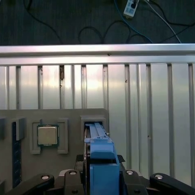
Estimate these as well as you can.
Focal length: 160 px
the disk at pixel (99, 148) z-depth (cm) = 12.7
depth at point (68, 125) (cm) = 28.1
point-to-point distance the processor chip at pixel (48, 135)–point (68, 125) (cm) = 3.9
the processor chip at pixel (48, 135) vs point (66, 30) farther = point (66, 30)
